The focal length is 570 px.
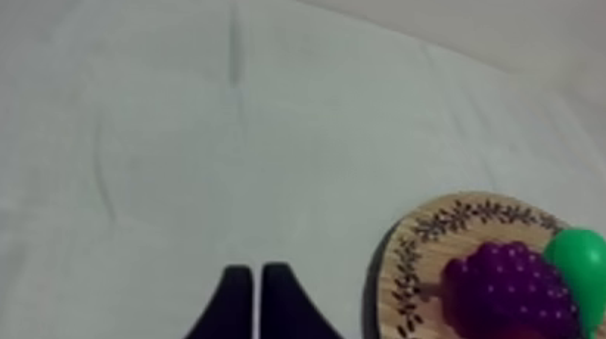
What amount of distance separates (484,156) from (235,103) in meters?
0.252

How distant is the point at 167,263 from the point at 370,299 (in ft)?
0.437

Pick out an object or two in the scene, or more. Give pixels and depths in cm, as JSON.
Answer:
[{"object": "board", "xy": [419, 327], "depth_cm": 35.1}]

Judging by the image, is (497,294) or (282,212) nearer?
(497,294)

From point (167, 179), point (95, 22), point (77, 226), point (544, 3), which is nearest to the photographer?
point (77, 226)

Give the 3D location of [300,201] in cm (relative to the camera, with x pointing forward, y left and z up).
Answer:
(41.3, 0.2, -2.3)

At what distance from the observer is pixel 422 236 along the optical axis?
16.47 inches

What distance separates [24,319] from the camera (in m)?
0.280

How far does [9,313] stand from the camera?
27.9 cm

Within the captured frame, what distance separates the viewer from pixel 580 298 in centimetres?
38.9

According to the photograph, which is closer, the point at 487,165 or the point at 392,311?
the point at 392,311

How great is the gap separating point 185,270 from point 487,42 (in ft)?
1.762

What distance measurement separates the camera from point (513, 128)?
2.037 feet

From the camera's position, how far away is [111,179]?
1.220ft

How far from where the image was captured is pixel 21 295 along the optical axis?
11.38 inches

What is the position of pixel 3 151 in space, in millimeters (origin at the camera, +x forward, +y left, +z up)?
(357, 207, 14)

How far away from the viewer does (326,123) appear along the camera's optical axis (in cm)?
49.9
